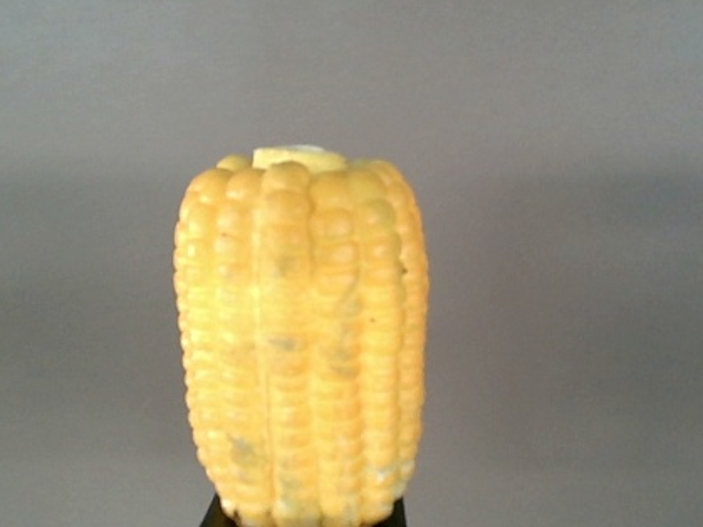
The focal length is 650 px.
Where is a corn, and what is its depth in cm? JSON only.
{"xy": [299, 242], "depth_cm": 10.8}
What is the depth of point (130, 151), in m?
0.348
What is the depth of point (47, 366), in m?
0.389
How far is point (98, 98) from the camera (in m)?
0.342
